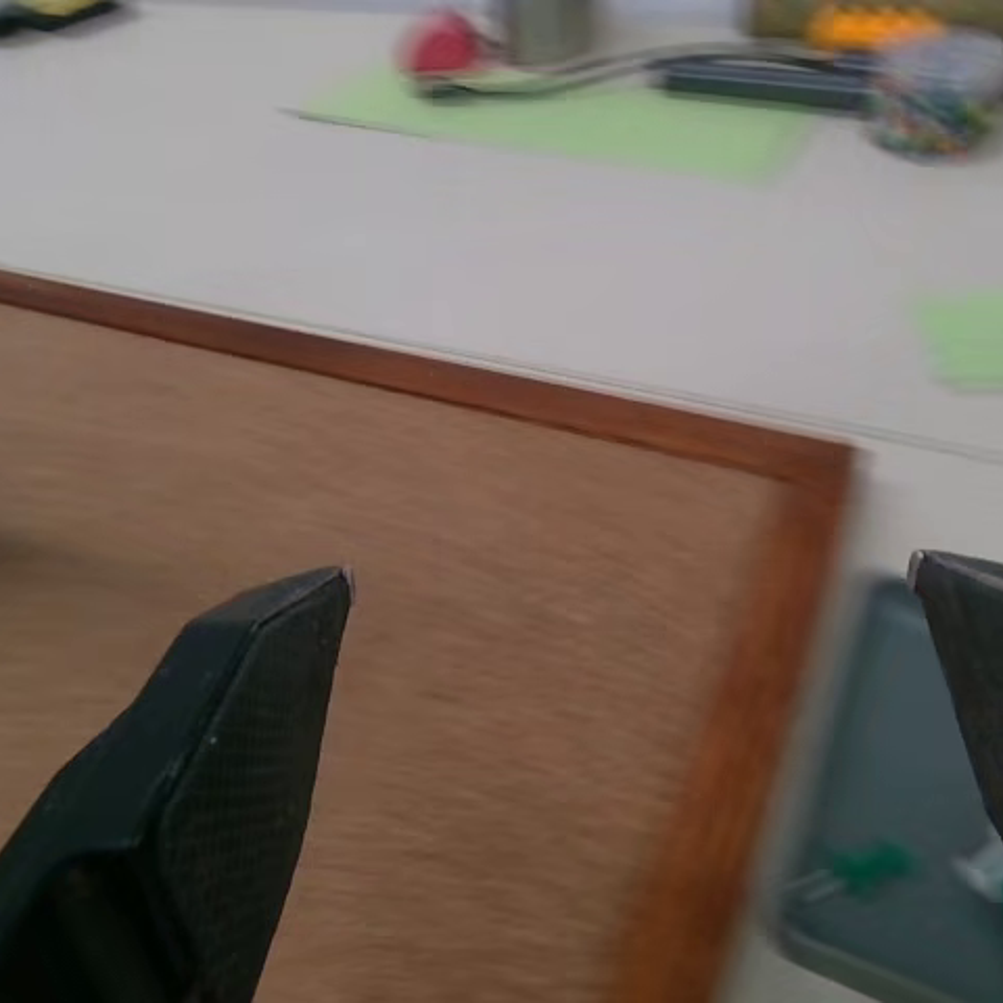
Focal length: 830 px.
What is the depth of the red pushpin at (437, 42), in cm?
51.7
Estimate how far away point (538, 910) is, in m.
0.155
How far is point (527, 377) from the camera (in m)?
0.270
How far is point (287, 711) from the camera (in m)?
0.079
